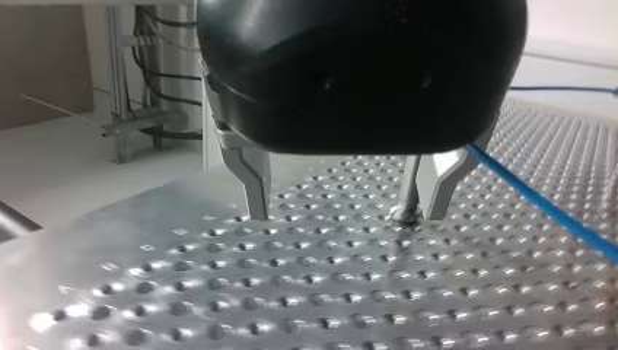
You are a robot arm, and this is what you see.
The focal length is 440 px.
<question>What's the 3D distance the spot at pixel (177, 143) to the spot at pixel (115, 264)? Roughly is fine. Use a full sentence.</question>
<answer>Measured in 3D, the distance from the spot at pixel (177, 143) to the spot at pixel (115, 264) is 2.0 m.</answer>
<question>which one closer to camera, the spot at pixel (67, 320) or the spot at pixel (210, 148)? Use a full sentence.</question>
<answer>When the spot at pixel (67, 320) and the spot at pixel (210, 148) are compared by distance to the camera, the closer is the spot at pixel (67, 320).</answer>
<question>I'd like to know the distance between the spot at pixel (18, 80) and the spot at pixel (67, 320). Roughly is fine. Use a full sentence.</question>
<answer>Between the spot at pixel (18, 80) and the spot at pixel (67, 320), the distance is 2.4 m.</answer>
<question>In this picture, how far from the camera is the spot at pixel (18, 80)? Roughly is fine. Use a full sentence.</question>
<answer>The spot at pixel (18, 80) lies at roughly 2.1 m from the camera.</answer>
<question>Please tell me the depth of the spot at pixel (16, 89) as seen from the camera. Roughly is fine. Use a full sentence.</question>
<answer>Seen from the camera, the spot at pixel (16, 89) lies at a depth of 2.1 m.</answer>
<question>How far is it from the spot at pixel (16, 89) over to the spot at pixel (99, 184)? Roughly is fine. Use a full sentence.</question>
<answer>From the spot at pixel (16, 89) to the spot at pixel (99, 184) it is 0.9 m.</answer>
